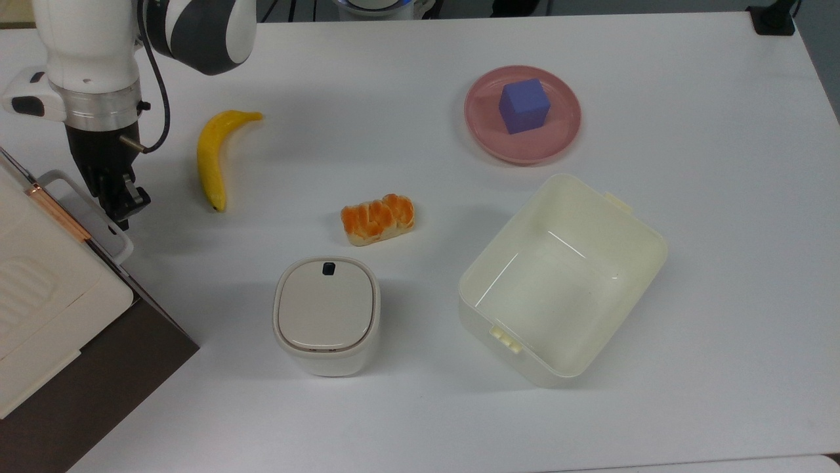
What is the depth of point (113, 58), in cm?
58.1
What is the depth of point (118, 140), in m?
0.651
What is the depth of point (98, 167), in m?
0.658
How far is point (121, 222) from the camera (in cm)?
74.9
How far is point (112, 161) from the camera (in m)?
0.658
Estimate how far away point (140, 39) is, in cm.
63.4
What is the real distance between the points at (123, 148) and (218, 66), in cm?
14.5
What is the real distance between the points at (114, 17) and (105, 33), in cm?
1.7
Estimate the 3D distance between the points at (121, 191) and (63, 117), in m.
0.112
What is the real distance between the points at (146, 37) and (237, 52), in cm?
9.7
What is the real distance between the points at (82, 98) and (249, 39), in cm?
17.8
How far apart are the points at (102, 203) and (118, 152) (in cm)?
11.0
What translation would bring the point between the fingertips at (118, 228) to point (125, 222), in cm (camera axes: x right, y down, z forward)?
1.7, -0.8, -1.5
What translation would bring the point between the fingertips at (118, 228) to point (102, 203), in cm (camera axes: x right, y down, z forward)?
0.0, -3.2, -3.8
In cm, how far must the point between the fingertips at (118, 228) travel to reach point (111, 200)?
7.0
